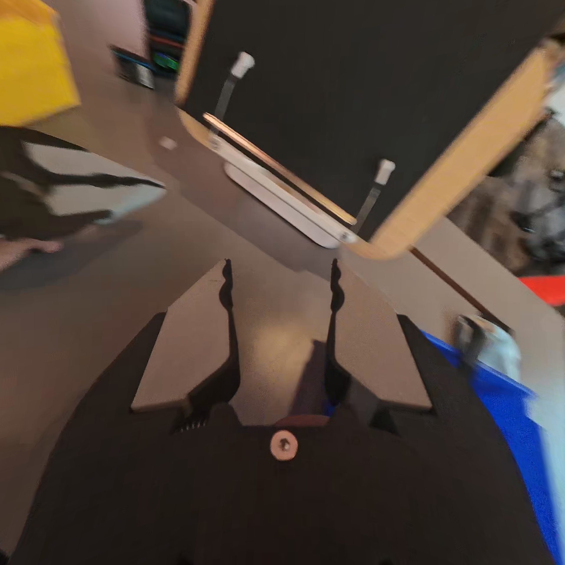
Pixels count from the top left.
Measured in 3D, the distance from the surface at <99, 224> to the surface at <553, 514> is 22 inches.
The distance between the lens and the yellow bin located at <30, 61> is 11 inches.
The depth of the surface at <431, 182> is 10 inches.
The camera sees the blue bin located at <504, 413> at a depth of 11 inches.
